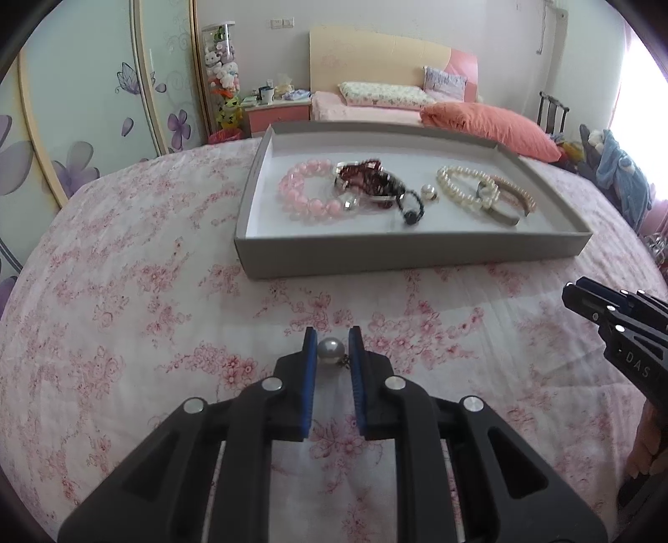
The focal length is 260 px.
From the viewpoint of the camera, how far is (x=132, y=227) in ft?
0.64

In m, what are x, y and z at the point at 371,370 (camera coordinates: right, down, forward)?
(0.013, 0.034, 0.084)

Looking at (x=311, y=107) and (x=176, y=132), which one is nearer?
(x=176, y=132)

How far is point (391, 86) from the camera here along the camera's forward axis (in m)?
1.54

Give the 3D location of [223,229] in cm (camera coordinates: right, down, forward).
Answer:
(-8.7, -3.4, 18.9)

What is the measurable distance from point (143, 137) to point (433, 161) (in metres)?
1.38

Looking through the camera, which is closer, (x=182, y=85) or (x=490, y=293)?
(x=490, y=293)

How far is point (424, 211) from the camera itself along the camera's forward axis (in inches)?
8.15

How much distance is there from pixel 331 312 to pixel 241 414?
0.09 metres

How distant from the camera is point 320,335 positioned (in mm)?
135

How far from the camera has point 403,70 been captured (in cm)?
154.1

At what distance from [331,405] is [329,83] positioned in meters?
2.14

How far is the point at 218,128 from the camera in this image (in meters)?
1.64

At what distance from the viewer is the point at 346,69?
152.3 cm

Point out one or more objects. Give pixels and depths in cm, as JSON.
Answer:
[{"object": "flowered cloth", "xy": [125, 293], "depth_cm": 14.6}, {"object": "pearl earring", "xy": [331, 348], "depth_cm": 11.9}, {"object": "tray", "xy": [413, 259], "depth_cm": 15.6}]

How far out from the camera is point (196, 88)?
1389 millimetres

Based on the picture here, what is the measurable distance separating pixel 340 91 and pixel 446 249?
80.93 inches

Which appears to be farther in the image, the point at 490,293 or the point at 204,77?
the point at 204,77
